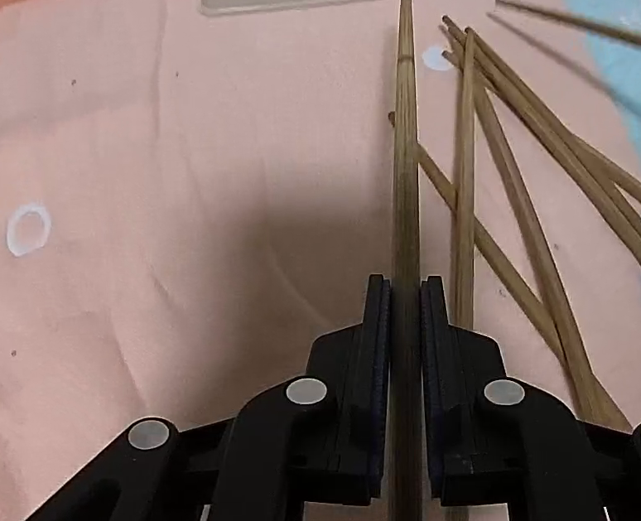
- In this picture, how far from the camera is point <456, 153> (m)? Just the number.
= 0.229
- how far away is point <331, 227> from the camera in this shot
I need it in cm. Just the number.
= 20.8
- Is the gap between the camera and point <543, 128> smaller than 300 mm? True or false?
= True.
